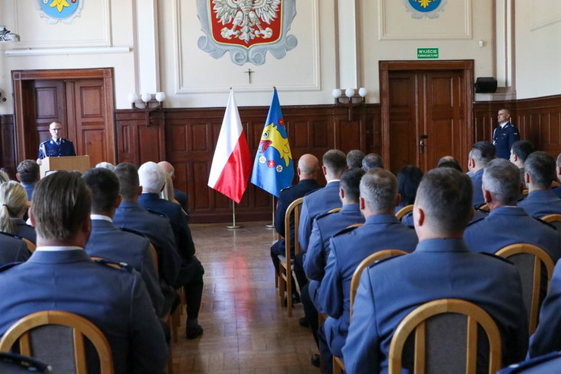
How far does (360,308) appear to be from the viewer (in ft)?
6.43

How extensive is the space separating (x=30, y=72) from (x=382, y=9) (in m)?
5.58

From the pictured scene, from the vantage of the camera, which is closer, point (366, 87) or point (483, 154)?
point (483, 154)

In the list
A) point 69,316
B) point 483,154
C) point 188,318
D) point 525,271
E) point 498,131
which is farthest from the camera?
point 498,131

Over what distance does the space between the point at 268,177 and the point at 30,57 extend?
4157 millimetres

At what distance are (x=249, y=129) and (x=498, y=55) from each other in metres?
4.27

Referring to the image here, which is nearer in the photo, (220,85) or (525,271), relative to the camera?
(525,271)

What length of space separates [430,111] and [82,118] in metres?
5.68

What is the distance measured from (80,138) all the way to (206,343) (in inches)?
266

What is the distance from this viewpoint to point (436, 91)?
10503mm

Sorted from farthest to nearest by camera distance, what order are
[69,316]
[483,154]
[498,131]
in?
[498,131] > [483,154] > [69,316]

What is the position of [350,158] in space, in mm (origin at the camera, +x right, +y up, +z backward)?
(623, 255, -5676)

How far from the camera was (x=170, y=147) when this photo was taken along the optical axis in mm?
10102

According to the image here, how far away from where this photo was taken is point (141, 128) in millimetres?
9996

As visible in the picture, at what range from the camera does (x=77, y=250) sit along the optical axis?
1936 mm

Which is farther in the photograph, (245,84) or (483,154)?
(245,84)

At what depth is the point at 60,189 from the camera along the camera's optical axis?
191 centimetres

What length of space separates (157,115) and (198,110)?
62cm

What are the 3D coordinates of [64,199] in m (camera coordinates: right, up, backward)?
(-0.64, -0.04, -1.91)

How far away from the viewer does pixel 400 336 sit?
1745 mm

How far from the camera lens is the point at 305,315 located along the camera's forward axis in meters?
4.70

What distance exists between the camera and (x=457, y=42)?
10283 mm

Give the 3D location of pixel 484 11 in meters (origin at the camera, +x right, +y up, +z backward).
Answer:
(3.34, 2.88, -10.30)
